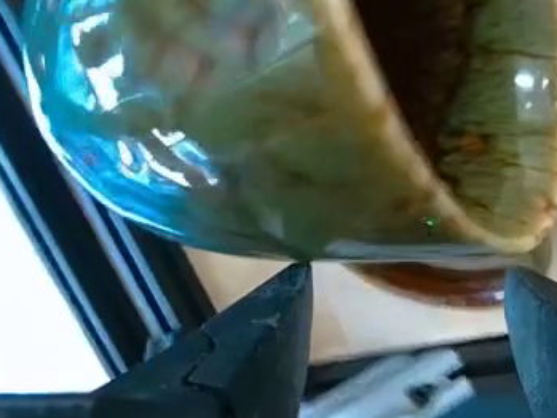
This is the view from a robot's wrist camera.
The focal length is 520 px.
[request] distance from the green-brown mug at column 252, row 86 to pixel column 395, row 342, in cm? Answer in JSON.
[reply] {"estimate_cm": 15.1}
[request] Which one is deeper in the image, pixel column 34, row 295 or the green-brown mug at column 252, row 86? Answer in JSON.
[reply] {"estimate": "pixel column 34, row 295"}
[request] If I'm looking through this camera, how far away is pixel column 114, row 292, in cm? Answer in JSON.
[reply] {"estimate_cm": 26.1}
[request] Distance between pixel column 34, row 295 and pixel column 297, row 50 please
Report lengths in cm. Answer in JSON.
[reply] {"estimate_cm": 31.3}
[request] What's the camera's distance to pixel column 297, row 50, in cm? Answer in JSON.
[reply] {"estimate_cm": 6.5}
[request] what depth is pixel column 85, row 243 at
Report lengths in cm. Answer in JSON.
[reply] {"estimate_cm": 26.2}
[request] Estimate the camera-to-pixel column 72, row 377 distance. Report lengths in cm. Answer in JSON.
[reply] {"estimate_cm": 34.6}
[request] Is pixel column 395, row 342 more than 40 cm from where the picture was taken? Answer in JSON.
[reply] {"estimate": false}
